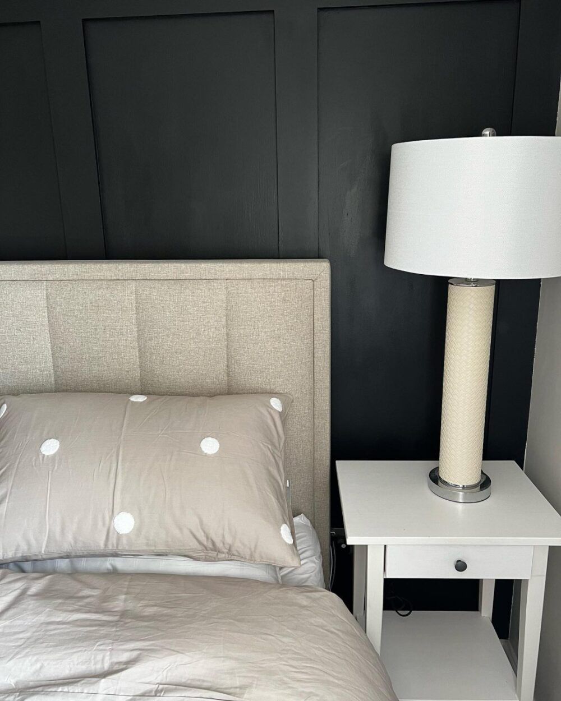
Prompt: Does the woven lamp column at (465, 381) sit beyond the 4 metres mark from the camera? True or false?
Response: false

Prompt: Find the real distance, not the image one, between the woven lamp column at (465, 381) and the point at (283, 599). In meters, please. Reply in plain English.
Response: Best guess: 0.56 metres.

Prompt: how far away is the point at (32, 492) from the camera in this shot
In meters, please. Reply in plain English.
Response: Approximately 1.76 metres.

Prompt: Need depth of the point at (283, 599) from the camera. In meters, please. Reply in plain English.
Response: Roughly 1.65 metres from the viewpoint.

Prompt: Find the depth of the point at (60, 283). In meters, please. Reply in plain English.
Response: It's about 2.01 metres away.

Prompt: What's the depth of the point at (138, 437) in this frame, in meters? Reply in plain English.
Response: It's about 1.83 metres away.

